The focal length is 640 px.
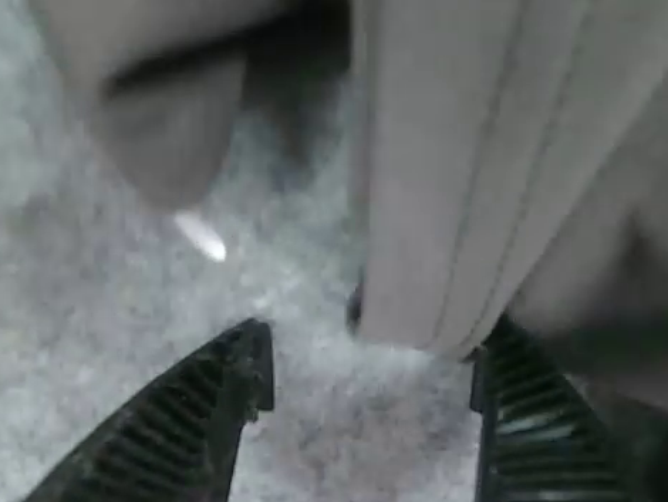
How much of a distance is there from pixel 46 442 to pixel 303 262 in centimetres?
7.0

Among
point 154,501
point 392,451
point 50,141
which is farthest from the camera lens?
point 392,451

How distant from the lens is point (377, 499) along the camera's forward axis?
144 millimetres

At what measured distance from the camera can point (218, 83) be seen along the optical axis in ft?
0.330

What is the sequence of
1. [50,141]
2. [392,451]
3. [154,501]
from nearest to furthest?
1. [154,501]
2. [50,141]
3. [392,451]

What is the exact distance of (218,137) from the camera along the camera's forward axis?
0.343ft

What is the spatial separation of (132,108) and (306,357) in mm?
57

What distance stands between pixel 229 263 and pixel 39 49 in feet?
0.154

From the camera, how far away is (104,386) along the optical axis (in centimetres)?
13.0

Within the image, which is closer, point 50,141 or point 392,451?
point 50,141

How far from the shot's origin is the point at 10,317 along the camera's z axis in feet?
0.402

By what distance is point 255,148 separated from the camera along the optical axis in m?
0.109

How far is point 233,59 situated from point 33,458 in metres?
0.098

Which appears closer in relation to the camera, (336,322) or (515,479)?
(515,479)

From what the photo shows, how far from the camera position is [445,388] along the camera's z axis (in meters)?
0.131

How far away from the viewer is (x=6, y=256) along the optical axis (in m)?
0.117

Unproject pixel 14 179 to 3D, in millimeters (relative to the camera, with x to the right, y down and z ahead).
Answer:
(-55, -12, 111)

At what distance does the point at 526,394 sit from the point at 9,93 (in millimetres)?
96

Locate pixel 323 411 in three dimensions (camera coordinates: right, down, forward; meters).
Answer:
(-0.002, 0.033, 0.133)

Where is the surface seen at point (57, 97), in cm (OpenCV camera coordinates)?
(-4.5, -2.5, 10.5)

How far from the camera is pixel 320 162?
0.110 metres

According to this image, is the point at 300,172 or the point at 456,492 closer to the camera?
the point at 300,172

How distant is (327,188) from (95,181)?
4.0 centimetres
